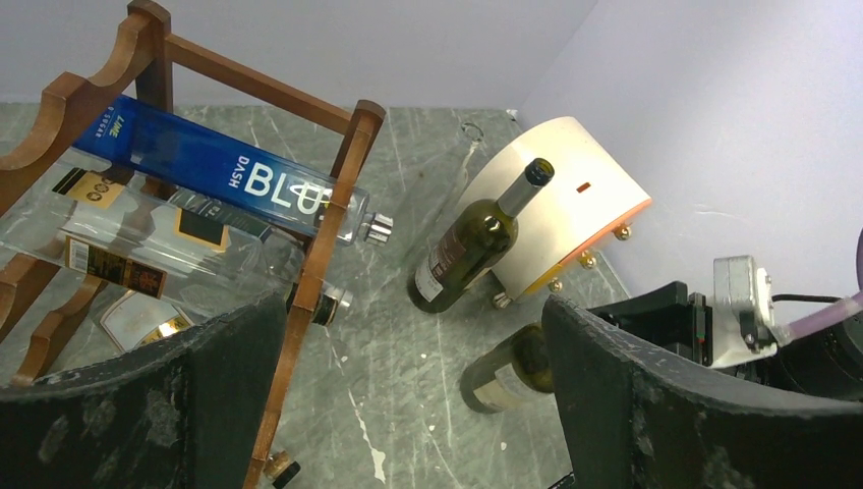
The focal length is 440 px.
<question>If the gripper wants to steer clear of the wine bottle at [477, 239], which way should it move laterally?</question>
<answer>left</answer>
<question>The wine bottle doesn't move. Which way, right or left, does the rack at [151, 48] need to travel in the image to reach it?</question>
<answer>right</answer>
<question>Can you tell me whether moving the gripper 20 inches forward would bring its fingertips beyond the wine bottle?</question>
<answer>yes</answer>
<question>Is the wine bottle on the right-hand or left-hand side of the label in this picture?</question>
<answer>right</answer>
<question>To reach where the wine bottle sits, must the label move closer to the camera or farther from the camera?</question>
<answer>farther</answer>
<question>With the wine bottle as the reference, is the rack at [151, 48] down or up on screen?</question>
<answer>up</answer>
